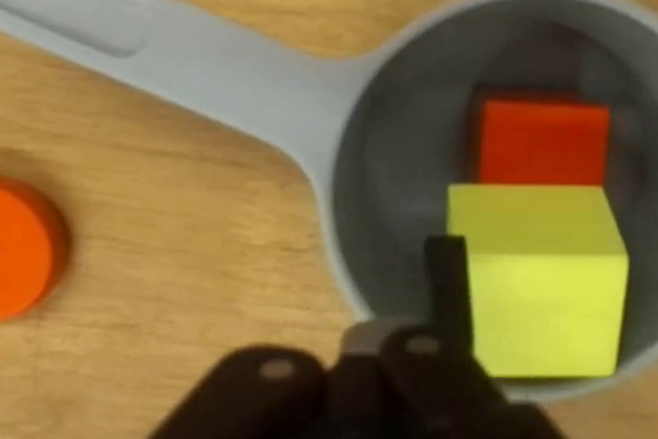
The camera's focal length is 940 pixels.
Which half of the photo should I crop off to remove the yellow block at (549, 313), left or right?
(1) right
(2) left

(1) right

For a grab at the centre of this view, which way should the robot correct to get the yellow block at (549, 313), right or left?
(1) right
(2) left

(1) right

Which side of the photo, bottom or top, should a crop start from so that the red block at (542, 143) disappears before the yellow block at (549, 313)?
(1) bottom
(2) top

(2) top

